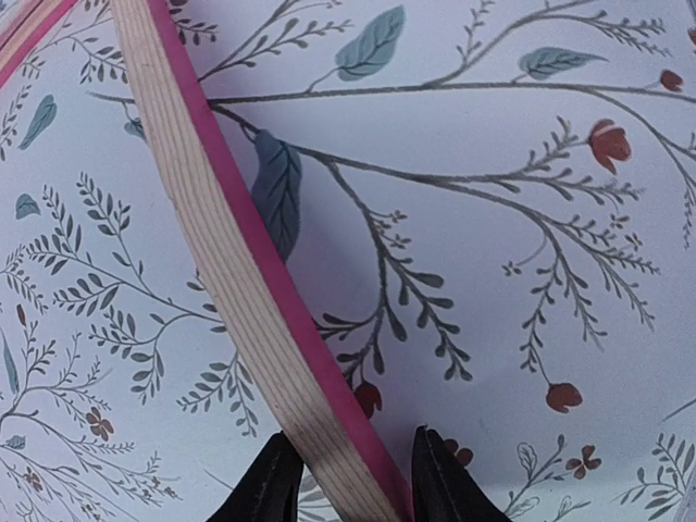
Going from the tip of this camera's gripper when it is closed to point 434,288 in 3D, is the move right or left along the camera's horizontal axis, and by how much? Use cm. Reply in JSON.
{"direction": "right", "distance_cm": 2.1}

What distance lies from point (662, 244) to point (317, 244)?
104mm

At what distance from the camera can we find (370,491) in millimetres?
86

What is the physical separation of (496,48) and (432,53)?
2.0 centimetres

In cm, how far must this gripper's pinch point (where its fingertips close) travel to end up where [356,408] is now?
1.2

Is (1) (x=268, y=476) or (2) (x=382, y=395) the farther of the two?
(2) (x=382, y=395)

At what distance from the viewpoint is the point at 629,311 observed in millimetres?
86

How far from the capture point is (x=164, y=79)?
97 mm

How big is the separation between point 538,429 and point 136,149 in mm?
155

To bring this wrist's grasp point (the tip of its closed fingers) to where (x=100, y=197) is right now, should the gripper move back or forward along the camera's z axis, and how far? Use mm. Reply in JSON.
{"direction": "forward", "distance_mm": 17}

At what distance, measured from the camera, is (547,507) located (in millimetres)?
89

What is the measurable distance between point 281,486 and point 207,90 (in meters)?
0.113

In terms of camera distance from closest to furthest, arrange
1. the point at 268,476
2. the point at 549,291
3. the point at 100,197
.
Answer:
1. the point at 268,476
2. the point at 549,291
3. the point at 100,197

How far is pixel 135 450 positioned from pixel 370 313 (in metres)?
0.104

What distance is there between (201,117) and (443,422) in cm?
11.2

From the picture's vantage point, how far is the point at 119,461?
111 millimetres

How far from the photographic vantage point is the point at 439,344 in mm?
95

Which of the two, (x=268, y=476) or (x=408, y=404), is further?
(x=408, y=404)

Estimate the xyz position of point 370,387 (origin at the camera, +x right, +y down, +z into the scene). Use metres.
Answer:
(0.005, 0.035, 0.097)

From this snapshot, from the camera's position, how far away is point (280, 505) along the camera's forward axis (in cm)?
6.6

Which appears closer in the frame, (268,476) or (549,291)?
(268,476)

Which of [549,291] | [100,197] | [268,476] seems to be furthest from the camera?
[100,197]

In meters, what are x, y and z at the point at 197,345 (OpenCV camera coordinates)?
(-0.047, 0.026, 0.105)

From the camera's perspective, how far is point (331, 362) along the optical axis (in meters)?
0.097

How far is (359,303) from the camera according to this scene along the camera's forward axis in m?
0.098

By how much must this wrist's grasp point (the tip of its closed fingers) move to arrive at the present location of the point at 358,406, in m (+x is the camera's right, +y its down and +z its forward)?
(0.001, -0.012, 0.003)

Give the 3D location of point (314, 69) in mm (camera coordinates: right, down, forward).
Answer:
(-10, -56, 99)
